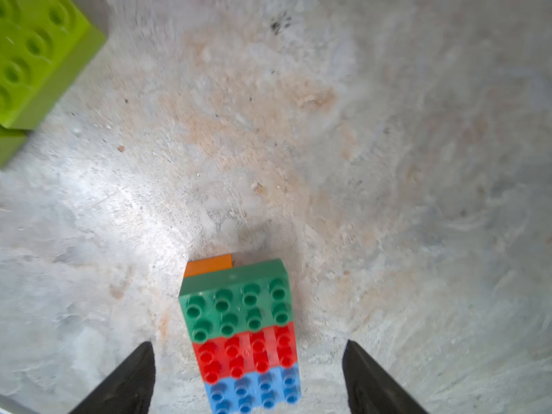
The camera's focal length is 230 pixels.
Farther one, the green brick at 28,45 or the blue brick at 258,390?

The more distant is the blue brick.

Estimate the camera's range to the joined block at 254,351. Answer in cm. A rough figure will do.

14 centimeters or so.

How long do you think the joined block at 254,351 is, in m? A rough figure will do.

around 0.06 meters

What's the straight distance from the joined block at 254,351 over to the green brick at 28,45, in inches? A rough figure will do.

roughly 8 inches

